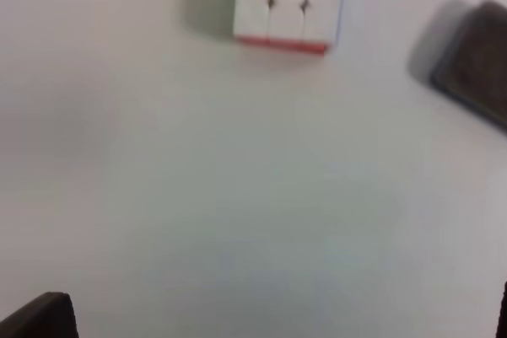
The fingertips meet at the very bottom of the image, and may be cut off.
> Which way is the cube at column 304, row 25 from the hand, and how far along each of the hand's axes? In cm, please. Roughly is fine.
right 2 cm; up 5 cm; forward 19 cm
